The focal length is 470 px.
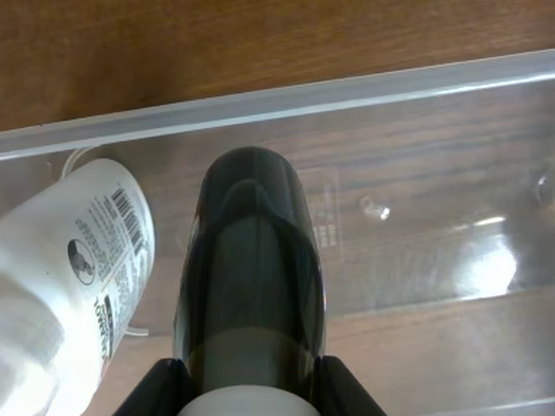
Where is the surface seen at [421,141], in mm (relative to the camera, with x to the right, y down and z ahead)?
(64, -30, 213)

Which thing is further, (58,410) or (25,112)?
(25,112)

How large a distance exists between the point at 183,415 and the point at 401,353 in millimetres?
196

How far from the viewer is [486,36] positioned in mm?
202

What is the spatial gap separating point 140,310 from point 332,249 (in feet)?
0.326

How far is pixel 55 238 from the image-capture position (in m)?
0.124

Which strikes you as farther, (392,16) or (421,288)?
(421,288)

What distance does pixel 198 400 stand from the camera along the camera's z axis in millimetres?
75

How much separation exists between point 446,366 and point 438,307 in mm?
37

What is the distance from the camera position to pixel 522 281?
240 millimetres

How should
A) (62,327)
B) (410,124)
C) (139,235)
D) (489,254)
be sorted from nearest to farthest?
1. (62,327)
2. (139,235)
3. (410,124)
4. (489,254)

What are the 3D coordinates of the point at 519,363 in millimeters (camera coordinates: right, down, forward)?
(130, 84, 256)

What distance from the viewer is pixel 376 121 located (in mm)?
209

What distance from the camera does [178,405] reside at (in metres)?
0.082

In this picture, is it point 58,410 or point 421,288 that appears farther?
point 421,288

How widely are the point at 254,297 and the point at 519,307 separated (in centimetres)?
20.1

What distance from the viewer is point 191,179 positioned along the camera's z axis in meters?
0.210

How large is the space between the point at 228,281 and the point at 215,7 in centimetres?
13.6

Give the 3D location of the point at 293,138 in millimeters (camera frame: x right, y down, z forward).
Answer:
(7, -30, 209)

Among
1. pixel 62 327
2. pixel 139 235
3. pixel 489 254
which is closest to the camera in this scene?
pixel 62 327

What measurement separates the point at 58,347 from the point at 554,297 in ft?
0.772

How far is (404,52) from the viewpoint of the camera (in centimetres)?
20.1

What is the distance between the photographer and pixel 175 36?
19.2 cm
